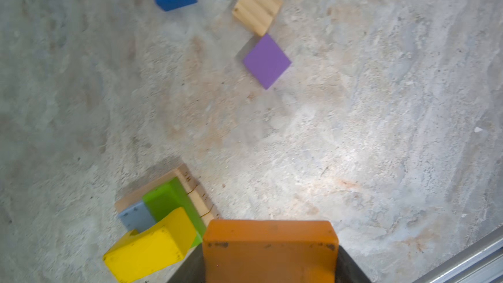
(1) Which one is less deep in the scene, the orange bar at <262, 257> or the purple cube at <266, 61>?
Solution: the orange bar
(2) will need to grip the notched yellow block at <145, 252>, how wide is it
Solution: 3.0 centimeters
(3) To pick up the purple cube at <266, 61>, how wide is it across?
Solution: 3.0 centimeters
